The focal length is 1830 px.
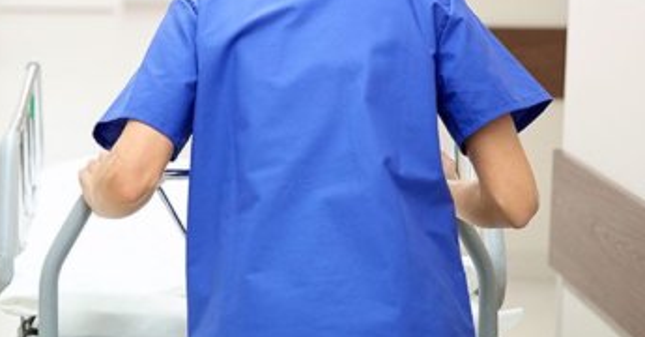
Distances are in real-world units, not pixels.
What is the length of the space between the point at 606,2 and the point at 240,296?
1514 mm

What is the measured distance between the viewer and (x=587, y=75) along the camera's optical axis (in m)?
3.77

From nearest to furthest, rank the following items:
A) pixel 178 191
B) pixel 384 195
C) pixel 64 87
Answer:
1. pixel 384 195
2. pixel 178 191
3. pixel 64 87

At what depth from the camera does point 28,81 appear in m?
3.57

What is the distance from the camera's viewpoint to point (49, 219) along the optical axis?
137 inches

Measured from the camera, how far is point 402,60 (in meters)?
2.40

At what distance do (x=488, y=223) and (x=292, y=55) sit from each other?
381 millimetres

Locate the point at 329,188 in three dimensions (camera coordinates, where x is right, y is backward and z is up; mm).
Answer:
(9, -2337, -25)

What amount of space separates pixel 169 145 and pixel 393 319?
14.7 inches

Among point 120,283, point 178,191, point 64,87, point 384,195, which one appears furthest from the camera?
point 64,87

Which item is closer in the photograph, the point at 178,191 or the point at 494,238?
the point at 494,238

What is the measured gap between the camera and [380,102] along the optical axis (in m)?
2.36

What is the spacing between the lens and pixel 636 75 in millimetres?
3475

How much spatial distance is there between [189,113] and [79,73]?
30.5ft

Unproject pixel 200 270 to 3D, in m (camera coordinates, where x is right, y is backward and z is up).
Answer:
(-0.16, -2.44, -0.14)

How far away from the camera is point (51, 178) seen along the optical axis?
3.81m

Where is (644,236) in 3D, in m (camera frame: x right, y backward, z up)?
(0.58, -3.36, -0.12)

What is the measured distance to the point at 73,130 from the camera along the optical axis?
9.55 metres

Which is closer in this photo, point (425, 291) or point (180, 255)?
point (425, 291)

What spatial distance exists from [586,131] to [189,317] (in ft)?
4.91

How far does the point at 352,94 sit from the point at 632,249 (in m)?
1.23

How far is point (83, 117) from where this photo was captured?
9.96 meters

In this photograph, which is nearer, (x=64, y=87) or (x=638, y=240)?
(x=638, y=240)
